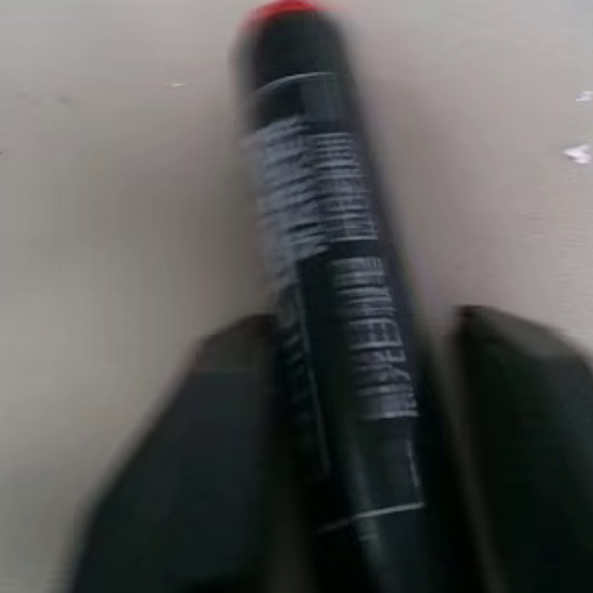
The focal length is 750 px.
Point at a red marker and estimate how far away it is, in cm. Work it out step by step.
Position in the image: (346, 386)
Edge pixels: (286, 391), (428, 358)
Size in pixels = √((428 - 286)² + (391 - 358)²) = 146 px
Real size ≈ 1.7 cm
Depth = focal length × real size / size in pixels = 750 × 1.7 / 146 = 8.7 cm
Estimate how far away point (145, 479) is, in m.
0.07
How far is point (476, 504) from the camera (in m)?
0.09
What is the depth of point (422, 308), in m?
0.11
